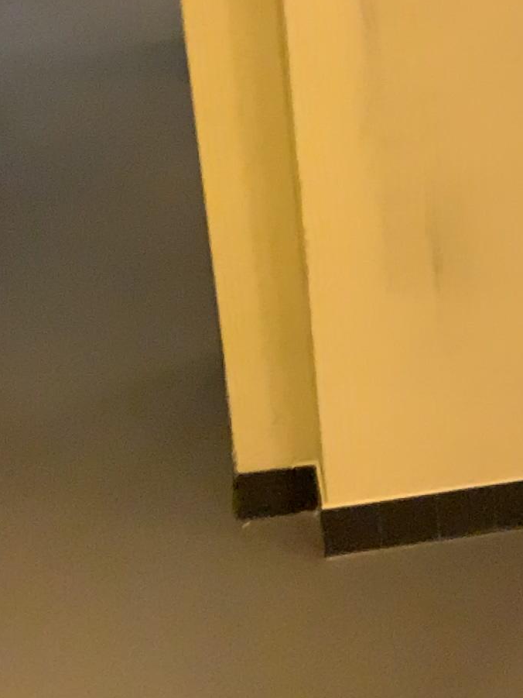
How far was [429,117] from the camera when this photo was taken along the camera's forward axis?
1.79 m

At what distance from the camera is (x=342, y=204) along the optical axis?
185 centimetres

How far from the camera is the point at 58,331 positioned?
9.70 ft

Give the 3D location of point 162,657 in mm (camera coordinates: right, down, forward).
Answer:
(-151, 470, 1991)

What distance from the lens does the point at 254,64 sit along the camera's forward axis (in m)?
1.83

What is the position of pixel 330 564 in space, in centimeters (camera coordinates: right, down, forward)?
(12, 36, 214)

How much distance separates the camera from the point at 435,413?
6.70 ft

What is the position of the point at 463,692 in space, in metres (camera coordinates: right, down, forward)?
(0.29, 0.49, 1.86)

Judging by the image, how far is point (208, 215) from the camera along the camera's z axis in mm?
2009

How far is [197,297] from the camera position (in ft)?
10.0

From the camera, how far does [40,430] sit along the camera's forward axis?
2.60m

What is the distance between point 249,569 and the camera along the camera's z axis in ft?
7.07
